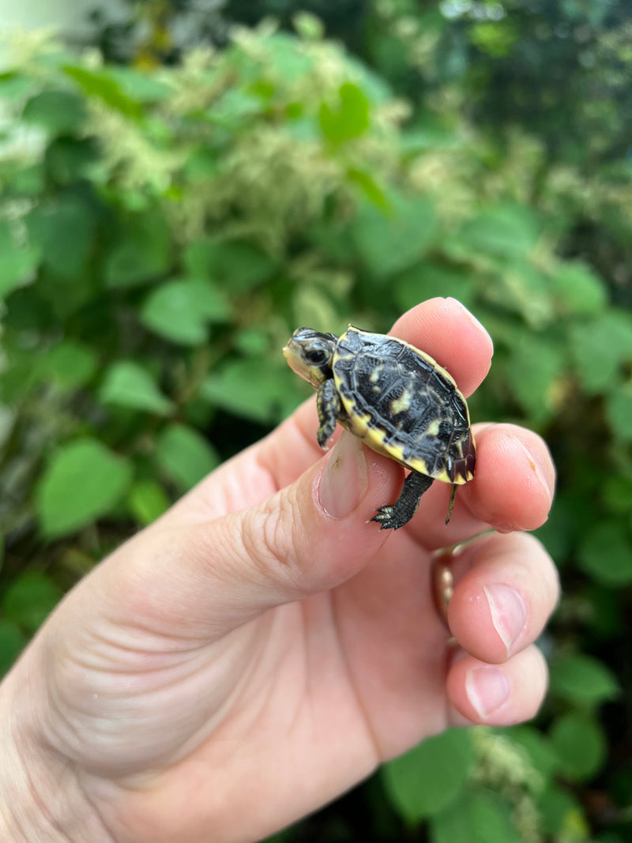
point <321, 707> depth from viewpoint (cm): 14.2
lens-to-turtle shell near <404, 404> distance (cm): 11.6
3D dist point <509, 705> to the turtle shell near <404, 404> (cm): 6.0
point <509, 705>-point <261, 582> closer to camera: point <261, 582>
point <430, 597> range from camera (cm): 14.5
